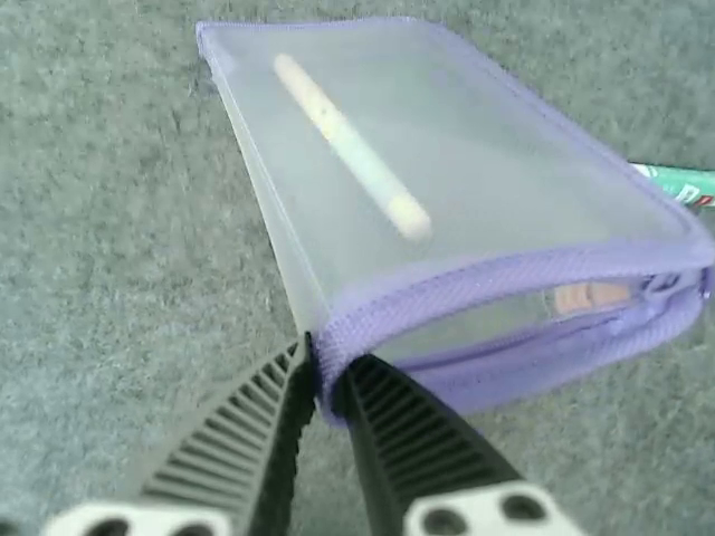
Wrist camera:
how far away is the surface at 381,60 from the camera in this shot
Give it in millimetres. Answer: 239
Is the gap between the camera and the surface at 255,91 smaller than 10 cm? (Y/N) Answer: N
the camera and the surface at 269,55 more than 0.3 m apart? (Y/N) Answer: N
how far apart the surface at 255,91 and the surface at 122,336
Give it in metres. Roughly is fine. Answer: 0.14
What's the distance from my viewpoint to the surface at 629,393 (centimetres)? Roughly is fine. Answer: 30
